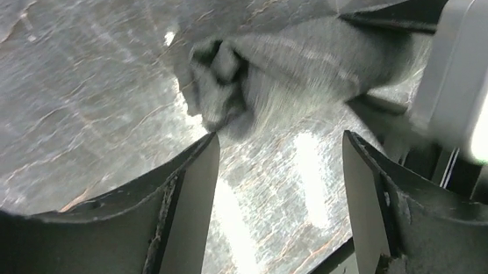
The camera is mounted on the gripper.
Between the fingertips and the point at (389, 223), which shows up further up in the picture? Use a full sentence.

In the picture, the fingertips appear further up.

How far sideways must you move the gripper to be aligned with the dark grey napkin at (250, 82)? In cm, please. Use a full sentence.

The off-center distance of the dark grey napkin at (250, 82) from the gripper centerline is 1.6 centimetres to the left.

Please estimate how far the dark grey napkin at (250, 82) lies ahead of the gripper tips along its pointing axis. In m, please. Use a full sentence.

The dark grey napkin at (250, 82) lies ahead of the gripper tips, along the gripper axis, by 0.042 metres.

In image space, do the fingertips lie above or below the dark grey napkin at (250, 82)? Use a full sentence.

In the picture, the fingertips are below the dark grey napkin at (250, 82).

